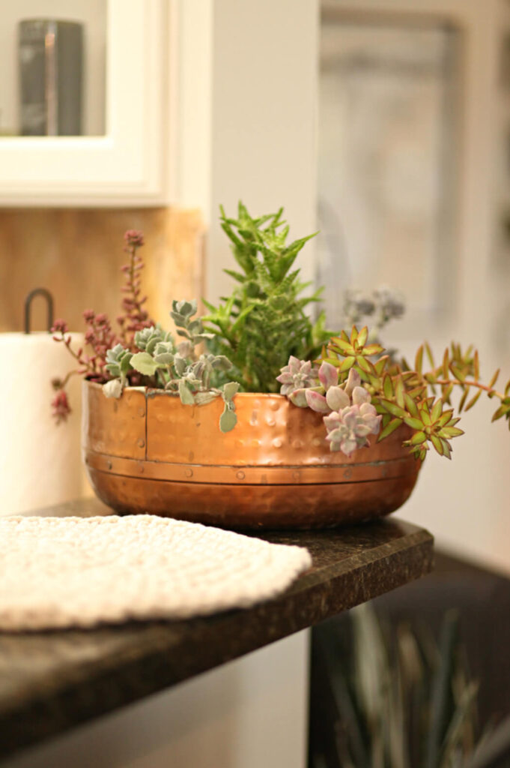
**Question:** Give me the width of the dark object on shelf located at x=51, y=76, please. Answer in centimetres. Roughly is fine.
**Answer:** 7 cm

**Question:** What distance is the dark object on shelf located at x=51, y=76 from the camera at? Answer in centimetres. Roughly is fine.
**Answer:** 145 cm

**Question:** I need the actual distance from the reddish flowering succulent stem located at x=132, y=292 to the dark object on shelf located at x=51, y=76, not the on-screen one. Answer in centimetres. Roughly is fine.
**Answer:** 34 cm

